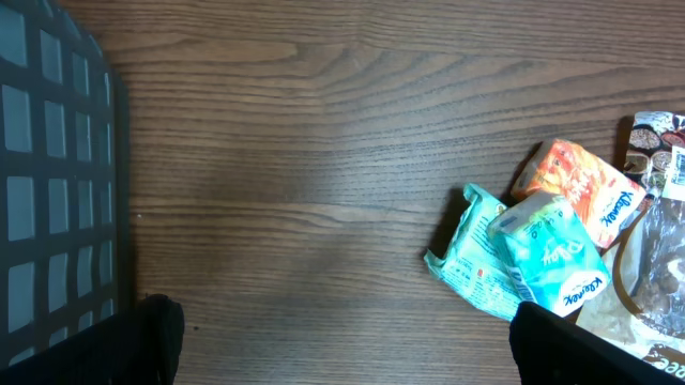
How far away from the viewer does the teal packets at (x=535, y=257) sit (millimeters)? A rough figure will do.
221

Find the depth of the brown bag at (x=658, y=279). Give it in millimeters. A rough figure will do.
249

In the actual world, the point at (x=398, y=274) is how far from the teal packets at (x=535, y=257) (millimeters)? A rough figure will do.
97

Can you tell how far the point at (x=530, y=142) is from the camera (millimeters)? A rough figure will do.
275

